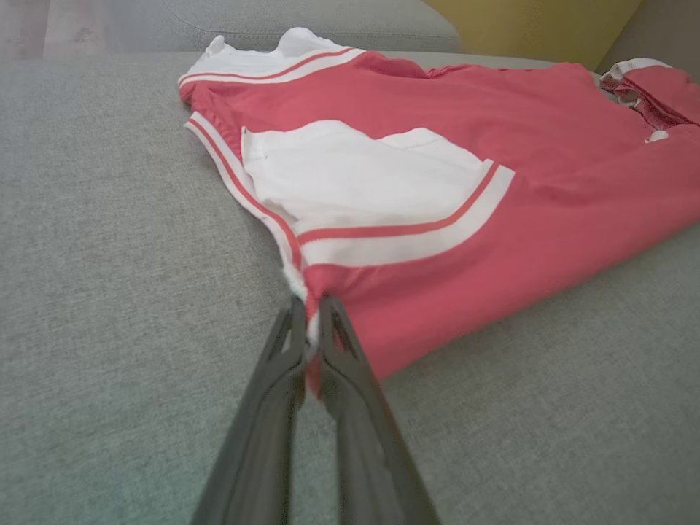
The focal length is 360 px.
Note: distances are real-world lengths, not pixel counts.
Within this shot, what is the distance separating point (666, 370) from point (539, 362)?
0.072 meters

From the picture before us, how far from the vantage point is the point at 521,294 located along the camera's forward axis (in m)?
0.159

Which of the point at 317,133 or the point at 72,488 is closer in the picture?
the point at 72,488

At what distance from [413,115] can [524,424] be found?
0.206 m

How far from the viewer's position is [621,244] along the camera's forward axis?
19.7 cm

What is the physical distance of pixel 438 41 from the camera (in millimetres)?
660

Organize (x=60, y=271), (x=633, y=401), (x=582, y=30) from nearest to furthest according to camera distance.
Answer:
(x=60, y=271) → (x=633, y=401) → (x=582, y=30)

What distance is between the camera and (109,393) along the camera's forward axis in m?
0.102

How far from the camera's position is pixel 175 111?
0.694ft

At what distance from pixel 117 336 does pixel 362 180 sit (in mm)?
132

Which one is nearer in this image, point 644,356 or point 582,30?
point 644,356

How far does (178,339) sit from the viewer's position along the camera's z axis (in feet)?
0.388

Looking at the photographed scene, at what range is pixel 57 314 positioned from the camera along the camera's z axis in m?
0.112

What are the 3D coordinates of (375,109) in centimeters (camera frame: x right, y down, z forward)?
(1.7, -10.5, 25.1)

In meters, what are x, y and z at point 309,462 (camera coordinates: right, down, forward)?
(-0.012, 0.062, 0.107)

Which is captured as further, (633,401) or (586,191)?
(586,191)

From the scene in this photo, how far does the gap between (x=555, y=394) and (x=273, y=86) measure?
23.3 cm

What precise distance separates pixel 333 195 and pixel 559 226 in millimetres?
116

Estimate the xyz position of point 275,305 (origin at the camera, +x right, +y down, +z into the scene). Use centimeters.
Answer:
(-2.9, 1.7, 13.7)

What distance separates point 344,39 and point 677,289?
52.0 cm

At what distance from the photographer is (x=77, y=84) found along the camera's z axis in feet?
0.714

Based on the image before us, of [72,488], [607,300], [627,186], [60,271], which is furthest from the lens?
[627,186]

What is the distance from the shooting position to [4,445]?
3.38 inches
